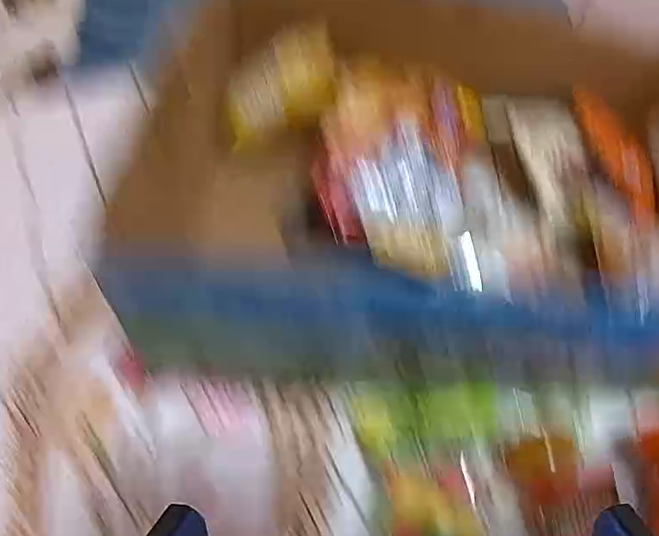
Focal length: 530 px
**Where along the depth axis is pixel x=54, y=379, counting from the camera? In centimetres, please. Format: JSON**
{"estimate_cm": 27.7}

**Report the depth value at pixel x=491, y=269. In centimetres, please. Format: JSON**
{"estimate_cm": 26.9}

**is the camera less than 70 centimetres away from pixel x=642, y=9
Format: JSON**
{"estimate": false}

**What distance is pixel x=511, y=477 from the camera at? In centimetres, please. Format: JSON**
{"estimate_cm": 24.4}

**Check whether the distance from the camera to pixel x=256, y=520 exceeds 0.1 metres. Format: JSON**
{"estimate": true}

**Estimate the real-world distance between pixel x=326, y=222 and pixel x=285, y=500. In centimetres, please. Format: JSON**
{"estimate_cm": 15.2}

